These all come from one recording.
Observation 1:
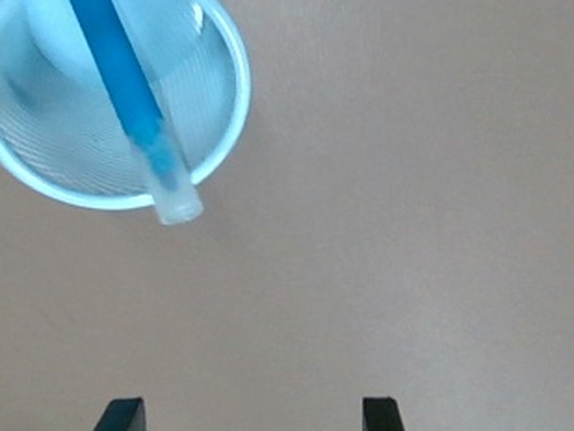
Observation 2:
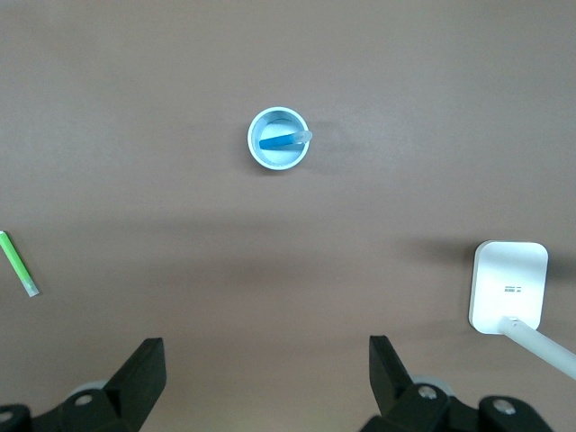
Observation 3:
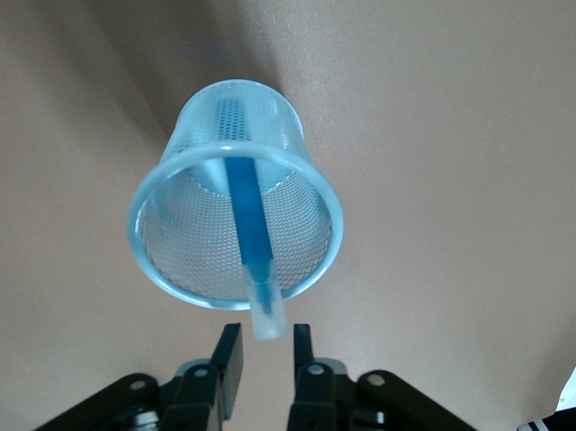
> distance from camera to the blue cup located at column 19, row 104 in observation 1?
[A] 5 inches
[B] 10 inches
[B]
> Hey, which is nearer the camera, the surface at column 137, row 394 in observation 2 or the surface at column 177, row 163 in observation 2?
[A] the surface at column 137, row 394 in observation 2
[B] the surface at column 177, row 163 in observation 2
[A]
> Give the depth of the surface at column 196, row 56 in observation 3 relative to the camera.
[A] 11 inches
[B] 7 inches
[B]
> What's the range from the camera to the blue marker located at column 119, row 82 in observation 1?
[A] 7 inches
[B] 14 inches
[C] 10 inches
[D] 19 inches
[C]
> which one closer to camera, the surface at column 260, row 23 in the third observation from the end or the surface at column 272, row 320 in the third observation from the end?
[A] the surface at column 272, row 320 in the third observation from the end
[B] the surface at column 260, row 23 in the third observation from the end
[B]
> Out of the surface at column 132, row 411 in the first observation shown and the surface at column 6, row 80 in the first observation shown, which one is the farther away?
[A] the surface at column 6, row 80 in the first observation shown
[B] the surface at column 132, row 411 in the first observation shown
[A]
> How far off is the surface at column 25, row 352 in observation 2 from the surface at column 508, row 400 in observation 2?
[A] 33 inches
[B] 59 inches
[A]
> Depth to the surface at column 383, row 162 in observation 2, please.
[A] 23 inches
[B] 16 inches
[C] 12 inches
[A]
